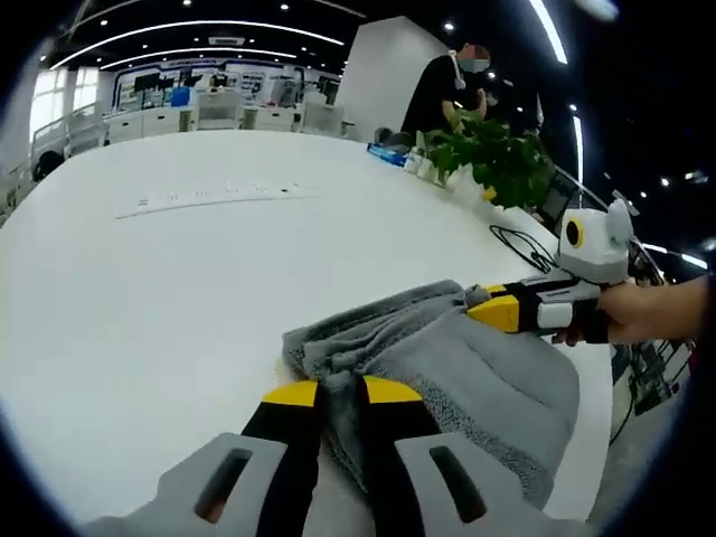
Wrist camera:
From the camera's viewpoint, the closer of the green plant at (498, 157) and the grey towel at (470, 375) is the grey towel.
Of the white table at (168, 291) and point (228, 135), the camera is farther from point (228, 135).
In the real scene, the white table at (168, 291) and the green plant at (498, 157) are separated by 0.658m, point to point.
Along the camera's viewing axis, point (397, 92) is 2.272m out.
Measured from the camera, the closer of point (366, 290) and point (507, 415) is point (507, 415).
